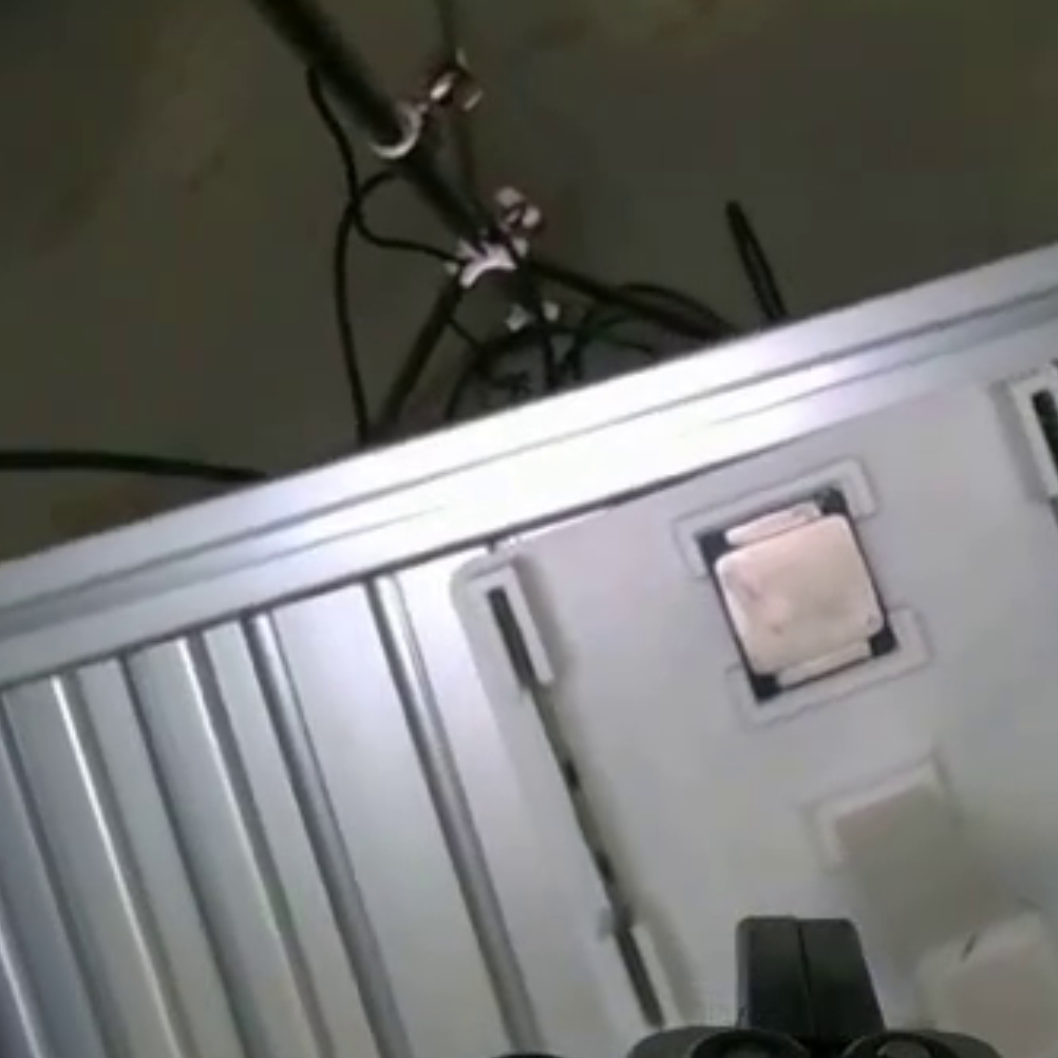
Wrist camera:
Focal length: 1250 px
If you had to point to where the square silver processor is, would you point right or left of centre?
right
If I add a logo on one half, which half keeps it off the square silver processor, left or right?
left
